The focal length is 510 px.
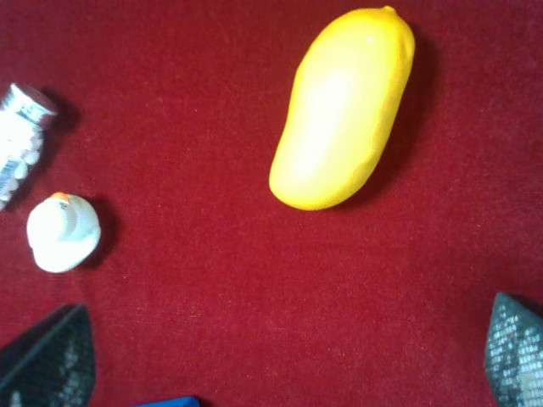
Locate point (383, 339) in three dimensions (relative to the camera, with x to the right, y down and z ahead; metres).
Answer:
(0.075, 0.088, 0.341)

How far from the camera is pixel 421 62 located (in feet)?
1.033

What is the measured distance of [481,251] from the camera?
32.6cm

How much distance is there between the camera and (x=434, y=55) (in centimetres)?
31.4

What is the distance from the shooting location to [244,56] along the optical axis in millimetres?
326

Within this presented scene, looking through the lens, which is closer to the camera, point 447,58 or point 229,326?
point 447,58

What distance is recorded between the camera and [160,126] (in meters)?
0.338

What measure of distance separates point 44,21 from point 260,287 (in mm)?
226

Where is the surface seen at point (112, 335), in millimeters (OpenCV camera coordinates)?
(-111, 91, 362)

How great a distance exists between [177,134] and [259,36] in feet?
0.269

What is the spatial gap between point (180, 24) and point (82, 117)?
0.295ft

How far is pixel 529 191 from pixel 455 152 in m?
0.051

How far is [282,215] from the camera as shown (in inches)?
13.26

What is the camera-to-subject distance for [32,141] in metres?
0.331

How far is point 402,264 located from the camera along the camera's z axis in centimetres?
33.3

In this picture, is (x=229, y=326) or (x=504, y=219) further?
(x=229, y=326)

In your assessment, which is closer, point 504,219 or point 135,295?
point 504,219

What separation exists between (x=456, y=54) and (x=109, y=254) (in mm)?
260

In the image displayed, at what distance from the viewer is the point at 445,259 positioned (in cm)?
32.9

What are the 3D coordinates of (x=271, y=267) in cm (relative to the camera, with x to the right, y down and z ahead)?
(0.2, 4.1, 34.3)

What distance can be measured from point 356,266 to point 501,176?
10.5 centimetres
